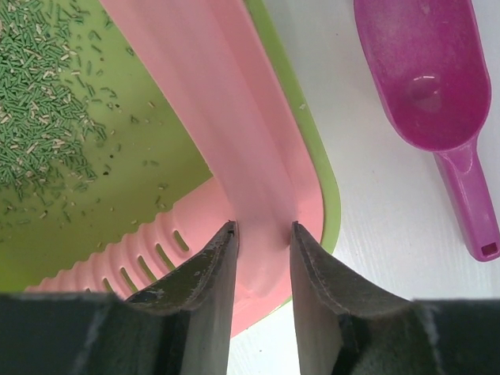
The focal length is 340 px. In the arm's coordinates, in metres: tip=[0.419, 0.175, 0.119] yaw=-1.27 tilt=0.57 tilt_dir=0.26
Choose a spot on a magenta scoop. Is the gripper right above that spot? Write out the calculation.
Magenta scoop: pixel (417, 33)
Spot straight below the gripper: (264, 228)
Gap right in the image ≈ 0.094 m
Gap up in the image ≈ 0.088 m
Image right, in the arm's axes = (cos(yaw), sin(yaw)) = (cos(-1.27), sin(-1.27)) = (0.296, -0.955)
Image up, in the arm's axes = (-sin(yaw), cos(yaw)) = (0.955, 0.296)
Move = gap right × image right + gap up × image up = 0.094 × (0.296, -0.955) + 0.088 × (0.955, 0.296) = (0.112, -0.064) m
Goal = tip + move = (0.419, 0.175) + (0.112, -0.064) = (0.531, 0.111) m
Length of the move = √(0.112² + (-0.064)²) = 0.129 m
Lined up (within 0.02 m)? 0.129 ≥ 0.02, so no
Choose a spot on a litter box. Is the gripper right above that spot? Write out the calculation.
Litter box: pixel (98, 236)
Spot straight below the gripper: (264, 228)
Gap right in the image ≈ -0.120 m
Gap up in the image ≈ -0.048 m
Image right, in the arm's axes = (cos(yaw), sin(yaw)) = (cos(-1.27), sin(-1.27)) = (0.296, -0.955)
Image up, in the arm's axes = (-sin(yaw), cos(yaw)) = (0.955, 0.296)
Move = gap right × image right + gap up × image up = -0.120 × (0.296, -0.955) + (-0.048) × (0.955, 0.296) = (-0.081, 0.100) m
Goal = tip + move = (0.419, 0.175) + (-0.081, 0.100) = (0.338, 0.275) m
Length of the move = √((-0.081)² + 0.100²) = 0.129 m
Lined up (within 0.02 m)? 0.129 ≥ 0.02, so no
